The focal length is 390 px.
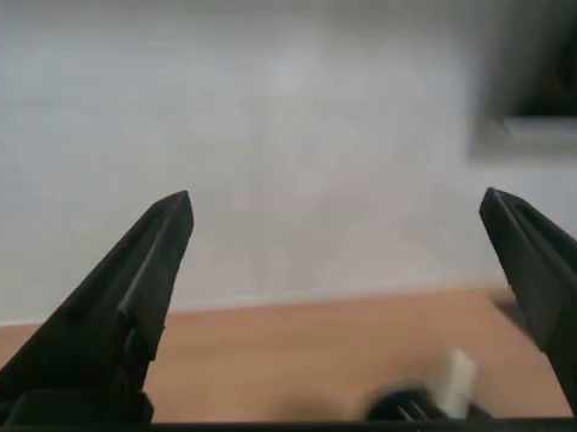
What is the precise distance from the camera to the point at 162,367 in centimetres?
64.7

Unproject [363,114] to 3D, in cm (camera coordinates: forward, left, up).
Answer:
(73.0, -14.3, 19.1)

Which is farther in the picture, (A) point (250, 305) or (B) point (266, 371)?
(A) point (250, 305)

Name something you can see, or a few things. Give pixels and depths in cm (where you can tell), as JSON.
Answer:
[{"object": "utensil holder", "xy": [400, 407], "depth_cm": 36.2}, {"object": "blurred white utensil", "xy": [448, 372]}]

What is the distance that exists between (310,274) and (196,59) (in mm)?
486

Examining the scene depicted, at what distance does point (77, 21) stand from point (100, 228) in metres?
0.343

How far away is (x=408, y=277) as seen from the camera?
3.035 feet

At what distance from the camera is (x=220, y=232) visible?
778mm

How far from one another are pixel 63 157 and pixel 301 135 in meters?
0.407

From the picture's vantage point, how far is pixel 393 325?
2.669 feet

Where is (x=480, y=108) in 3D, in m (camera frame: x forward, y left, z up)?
(0.770, -0.392, 0.220)

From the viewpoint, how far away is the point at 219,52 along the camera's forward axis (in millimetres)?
644

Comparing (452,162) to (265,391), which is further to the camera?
(452,162)

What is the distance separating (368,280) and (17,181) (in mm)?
712

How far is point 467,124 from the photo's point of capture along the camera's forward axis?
779mm

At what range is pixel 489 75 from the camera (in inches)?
29.32

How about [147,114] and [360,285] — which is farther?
[360,285]

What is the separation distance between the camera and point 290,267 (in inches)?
33.27
